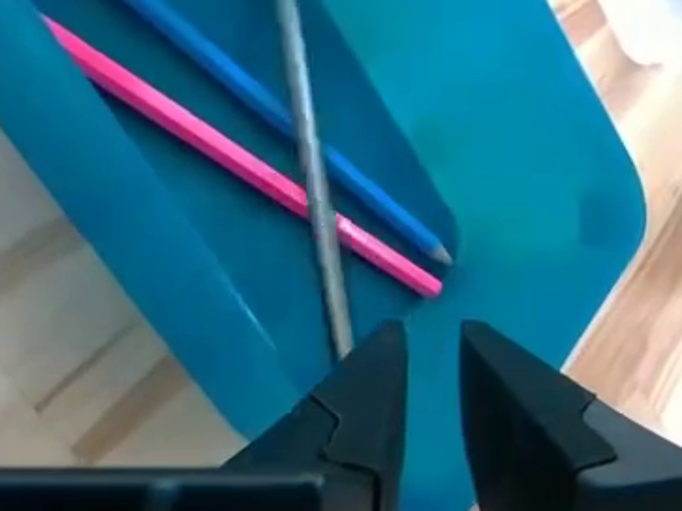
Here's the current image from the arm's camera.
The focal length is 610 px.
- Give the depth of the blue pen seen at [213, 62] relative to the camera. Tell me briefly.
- About 0.177 metres.
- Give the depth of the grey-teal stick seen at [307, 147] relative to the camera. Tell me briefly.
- About 0.185 metres.
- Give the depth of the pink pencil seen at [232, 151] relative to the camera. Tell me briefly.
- About 0.175 metres.
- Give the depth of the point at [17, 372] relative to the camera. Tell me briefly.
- About 0.143 metres.
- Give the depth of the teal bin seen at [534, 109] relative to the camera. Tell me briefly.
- About 0.185 metres.
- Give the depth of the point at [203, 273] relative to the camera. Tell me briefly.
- About 0.110 metres.
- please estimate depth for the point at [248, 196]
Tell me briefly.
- Close to 0.182 metres.
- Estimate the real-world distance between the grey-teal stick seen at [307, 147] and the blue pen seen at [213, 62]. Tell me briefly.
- About 0.036 metres apart.
